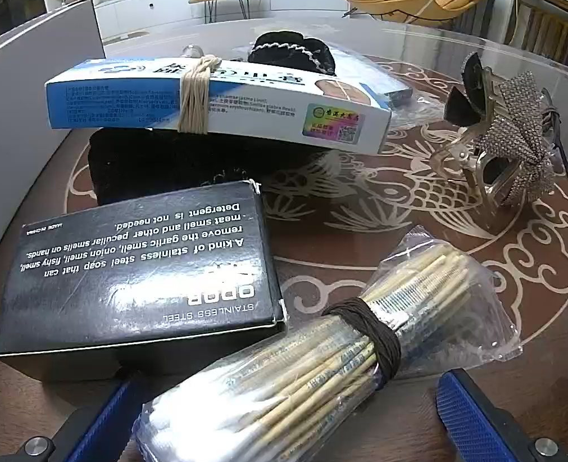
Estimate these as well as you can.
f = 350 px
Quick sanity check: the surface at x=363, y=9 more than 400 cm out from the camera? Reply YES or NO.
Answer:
NO
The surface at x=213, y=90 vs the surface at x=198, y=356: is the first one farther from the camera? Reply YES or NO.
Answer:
YES
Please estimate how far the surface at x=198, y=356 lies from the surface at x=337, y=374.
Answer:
Somewhere around 4.9 cm.
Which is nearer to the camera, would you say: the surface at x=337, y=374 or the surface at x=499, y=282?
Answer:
The surface at x=337, y=374 is closer.
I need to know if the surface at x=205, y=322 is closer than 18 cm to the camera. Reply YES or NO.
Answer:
YES
